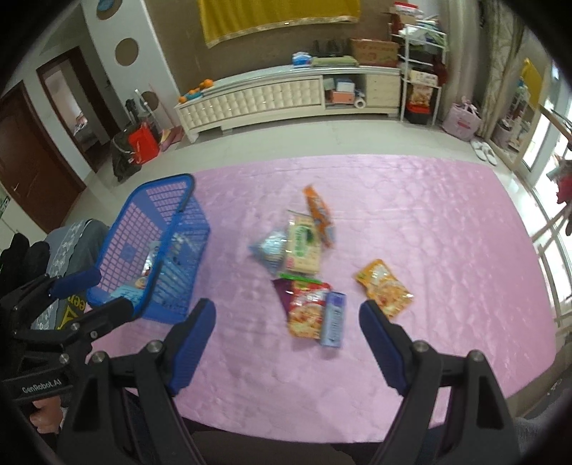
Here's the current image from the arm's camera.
> Find the depth of the yellow packet near <384, 288>.
Options: 19.5 inches | 12.0 inches
12.0 inches
> Given the pale green packet near <303, 247> and the small blue packet near <334, 318>, return the one farther from the camera.
Options: the small blue packet | the pale green packet
the pale green packet
> Which is closer to where the photo was taken from, the light blue bag near <270, 249> or pixel <364, 97>?
Options: pixel <364, 97> | the light blue bag near <270, 249>
the light blue bag near <270, 249>
> Give an estimate of the distance between the small blue packet near <334, 318> and the yellow packet near <384, 288>.
Options: 2.0 inches | 3.7 inches
3.7 inches
> What depth does the camera see the orange stick packet near <318, 211> at?
Options: 37.5 inches | 13.1 inches | 26.4 inches | 18.6 inches
13.1 inches
> The blue lattice basket near <179, 236> is how far from the camera?
Options: 24.1 inches | 12.1 inches | 47.9 inches | 95.3 inches
12.1 inches
